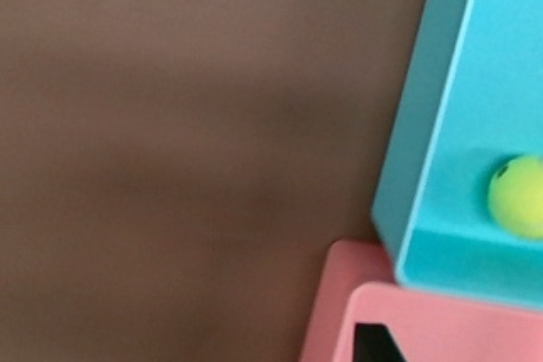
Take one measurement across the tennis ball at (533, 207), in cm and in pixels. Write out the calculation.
Actual size ≈ 6.5 cm
Endpoints: (529, 238), (542, 156)
Size in the image = sqrt((542 - 529)^2 + (238 - 156)^2) = 83 px
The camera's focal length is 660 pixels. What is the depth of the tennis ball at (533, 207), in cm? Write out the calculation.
Depth = focal length * actual size / size in the image = 660 * 6.5 / 83 = 51.7 cm
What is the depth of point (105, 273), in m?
0.557
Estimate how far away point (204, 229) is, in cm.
55.3
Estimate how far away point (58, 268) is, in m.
0.554
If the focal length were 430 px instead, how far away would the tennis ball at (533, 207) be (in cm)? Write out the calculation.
Depth = focal length * actual size / size in the image = 430 * 6.5 / 83 = 33.7 cm
